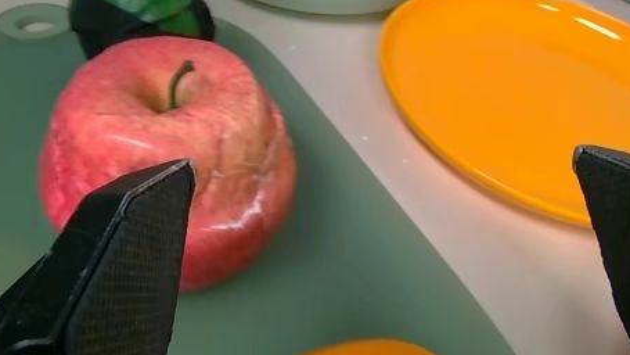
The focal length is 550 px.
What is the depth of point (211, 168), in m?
0.154
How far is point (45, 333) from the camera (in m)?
0.056
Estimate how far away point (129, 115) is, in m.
0.153
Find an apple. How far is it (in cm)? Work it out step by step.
Location: (159, 99)
Endpoints: (58, 98), (289, 210)
Span in pixels = √((289 - 58)² + (210 - 98)²) = 257 px
Actual span ≈ 7.8 cm
Distance from the camera = focal length · actual span / span in pixels = 550 · 7.8 / 257 = 16.7 cm
